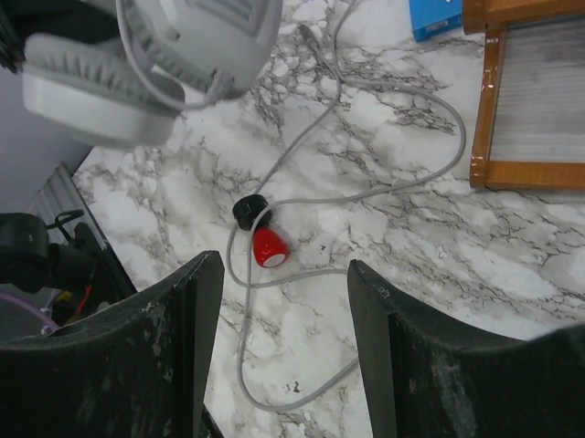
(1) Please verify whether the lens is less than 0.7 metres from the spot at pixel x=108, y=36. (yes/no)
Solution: Yes
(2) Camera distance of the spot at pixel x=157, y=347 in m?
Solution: About 0.084 metres
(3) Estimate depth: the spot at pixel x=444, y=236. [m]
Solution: About 0.317 metres
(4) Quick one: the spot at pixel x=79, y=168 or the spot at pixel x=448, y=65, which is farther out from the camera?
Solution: The spot at pixel x=79, y=168
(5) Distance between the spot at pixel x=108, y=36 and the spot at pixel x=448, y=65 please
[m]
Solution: About 0.327 metres
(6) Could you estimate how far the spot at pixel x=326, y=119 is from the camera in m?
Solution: About 0.424 metres
